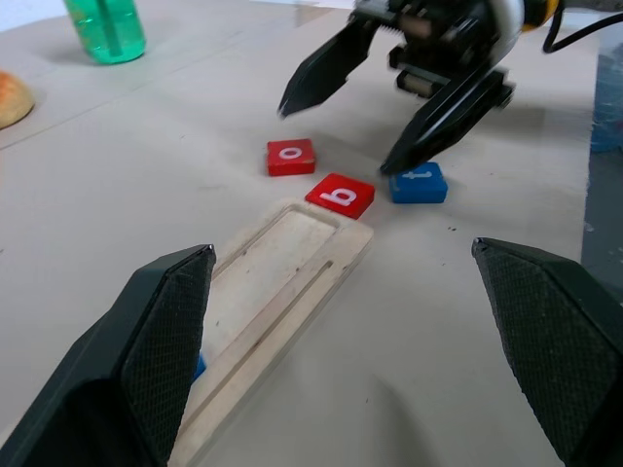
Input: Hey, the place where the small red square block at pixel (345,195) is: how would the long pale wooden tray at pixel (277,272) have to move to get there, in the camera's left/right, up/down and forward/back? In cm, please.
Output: 4 cm right, 4 cm up and 4 cm forward.
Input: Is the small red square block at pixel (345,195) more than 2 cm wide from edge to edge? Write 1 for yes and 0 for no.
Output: 1
